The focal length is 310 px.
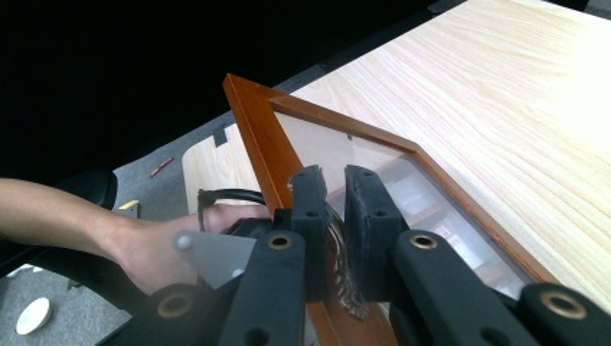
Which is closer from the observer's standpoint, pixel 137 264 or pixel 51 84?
pixel 137 264

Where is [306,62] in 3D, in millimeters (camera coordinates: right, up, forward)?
(3, 272, 774)

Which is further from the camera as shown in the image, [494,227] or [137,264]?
[494,227]

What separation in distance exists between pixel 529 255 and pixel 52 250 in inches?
20.05

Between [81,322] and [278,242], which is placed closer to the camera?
[278,242]

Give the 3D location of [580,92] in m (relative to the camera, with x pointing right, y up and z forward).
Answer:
(0.304, 0.088, 0.344)

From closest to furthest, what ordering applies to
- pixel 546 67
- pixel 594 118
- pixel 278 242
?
1. pixel 278 242
2. pixel 594 118
3. pixel 546 67

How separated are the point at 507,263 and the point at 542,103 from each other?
0.743 ft

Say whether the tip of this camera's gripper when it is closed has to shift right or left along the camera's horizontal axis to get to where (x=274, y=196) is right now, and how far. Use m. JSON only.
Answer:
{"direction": "left", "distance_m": 0.021}

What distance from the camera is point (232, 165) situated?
0.46 m

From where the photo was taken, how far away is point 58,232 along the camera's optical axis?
10.19 inches

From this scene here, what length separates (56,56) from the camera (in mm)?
568

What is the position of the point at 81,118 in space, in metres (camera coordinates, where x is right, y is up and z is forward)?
(-0.456, 0.109, 0.634)

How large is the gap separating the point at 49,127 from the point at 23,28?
182 mm

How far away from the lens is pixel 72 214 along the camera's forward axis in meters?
0.26

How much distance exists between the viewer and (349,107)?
0.46m

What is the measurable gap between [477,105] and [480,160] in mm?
86

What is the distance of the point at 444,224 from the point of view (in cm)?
25.2

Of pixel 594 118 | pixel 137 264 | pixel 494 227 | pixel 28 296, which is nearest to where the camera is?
pixel 137 264

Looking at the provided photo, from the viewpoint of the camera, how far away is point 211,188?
1.474 feet

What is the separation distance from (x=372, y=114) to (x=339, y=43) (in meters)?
0.42

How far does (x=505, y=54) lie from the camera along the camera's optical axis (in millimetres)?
418

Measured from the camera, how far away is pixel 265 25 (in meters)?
0.69

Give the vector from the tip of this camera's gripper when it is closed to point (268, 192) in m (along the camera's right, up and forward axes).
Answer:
(-0.024, -0.002, 0.018)

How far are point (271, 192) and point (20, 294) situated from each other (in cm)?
192.9

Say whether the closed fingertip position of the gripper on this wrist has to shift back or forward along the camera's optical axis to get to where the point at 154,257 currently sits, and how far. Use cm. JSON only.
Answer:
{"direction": "forward", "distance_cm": 11.1}

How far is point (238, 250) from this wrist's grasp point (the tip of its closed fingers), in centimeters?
5.5
